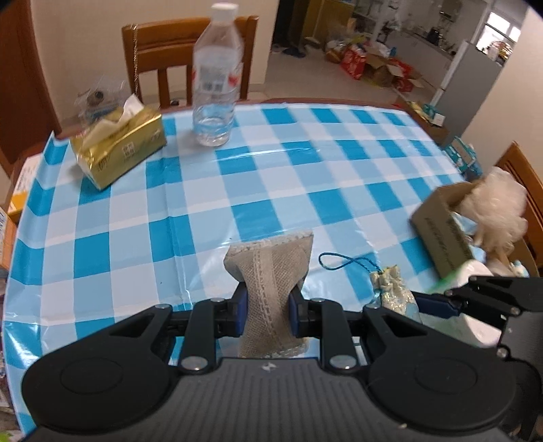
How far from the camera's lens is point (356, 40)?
2.65 metres

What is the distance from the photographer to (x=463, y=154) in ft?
4.06

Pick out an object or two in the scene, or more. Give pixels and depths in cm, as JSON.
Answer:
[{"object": "beige pouch", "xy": [271, 272], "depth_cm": 13.6}]

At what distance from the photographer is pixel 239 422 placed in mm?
39

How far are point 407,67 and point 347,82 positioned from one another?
1090mm

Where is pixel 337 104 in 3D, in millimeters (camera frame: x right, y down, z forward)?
(160, -288, 525)

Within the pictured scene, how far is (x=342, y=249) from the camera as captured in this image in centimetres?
31.5

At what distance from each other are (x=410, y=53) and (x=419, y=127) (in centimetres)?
417.1

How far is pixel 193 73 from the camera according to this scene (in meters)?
0.27

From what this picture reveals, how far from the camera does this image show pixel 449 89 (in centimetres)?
149.3

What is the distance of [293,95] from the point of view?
6.483 feet

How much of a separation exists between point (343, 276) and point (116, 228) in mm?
289

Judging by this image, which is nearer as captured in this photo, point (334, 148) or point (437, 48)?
point (334, 148)

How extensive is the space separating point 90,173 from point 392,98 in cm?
311.5

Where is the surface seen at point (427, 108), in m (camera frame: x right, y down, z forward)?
(1.231, -0.927, 1.523)

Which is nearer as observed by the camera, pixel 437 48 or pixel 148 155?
pixel 148 155

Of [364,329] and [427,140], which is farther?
[427,140]

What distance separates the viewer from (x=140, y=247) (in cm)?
27.1
